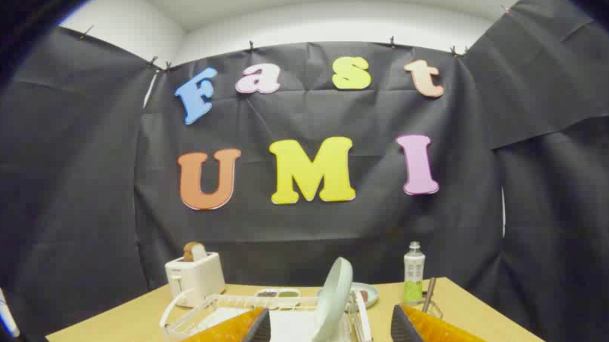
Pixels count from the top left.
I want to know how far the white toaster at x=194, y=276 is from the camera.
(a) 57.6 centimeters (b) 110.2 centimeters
a
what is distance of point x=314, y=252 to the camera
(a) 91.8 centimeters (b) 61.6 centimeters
a
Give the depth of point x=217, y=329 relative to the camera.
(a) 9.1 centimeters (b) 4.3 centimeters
a
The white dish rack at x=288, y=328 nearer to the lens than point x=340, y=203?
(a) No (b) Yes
b
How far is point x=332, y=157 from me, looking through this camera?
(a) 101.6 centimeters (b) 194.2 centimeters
a
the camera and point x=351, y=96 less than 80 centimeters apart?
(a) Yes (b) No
b
